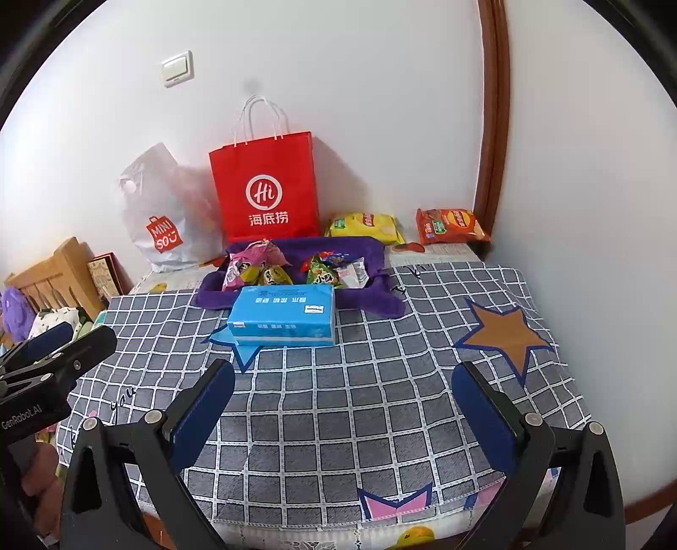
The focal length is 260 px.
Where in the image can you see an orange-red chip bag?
[449,224]

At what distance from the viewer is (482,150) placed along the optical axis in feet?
1.868

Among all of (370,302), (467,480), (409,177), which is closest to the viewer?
(467,480)

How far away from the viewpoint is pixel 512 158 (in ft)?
1.643

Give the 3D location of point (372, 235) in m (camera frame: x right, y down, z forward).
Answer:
(0.070, -0.125, 0.607)

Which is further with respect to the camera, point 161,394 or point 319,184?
point 319,184

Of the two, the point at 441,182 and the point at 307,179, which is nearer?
the point at 307,179

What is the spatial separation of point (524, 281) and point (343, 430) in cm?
51.2

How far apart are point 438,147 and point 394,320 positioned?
479 millimetres

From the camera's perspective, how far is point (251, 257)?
45.3 centimetres

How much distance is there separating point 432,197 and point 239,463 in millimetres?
726

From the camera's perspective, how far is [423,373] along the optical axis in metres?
0.330

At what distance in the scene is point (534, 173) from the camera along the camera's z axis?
0.433 meters

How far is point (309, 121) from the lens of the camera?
527mm

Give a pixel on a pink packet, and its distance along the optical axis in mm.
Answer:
(248, 260), 447 mm

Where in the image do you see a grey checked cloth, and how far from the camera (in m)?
[360,423], 0.276 m

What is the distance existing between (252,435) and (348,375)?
149mm

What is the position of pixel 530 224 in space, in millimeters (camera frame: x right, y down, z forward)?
(442, -149, 487)

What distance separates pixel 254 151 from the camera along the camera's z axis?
1.546ft

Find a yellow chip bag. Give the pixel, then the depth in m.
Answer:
[366, 224], 0.623 m

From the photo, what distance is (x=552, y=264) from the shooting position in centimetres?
42.4
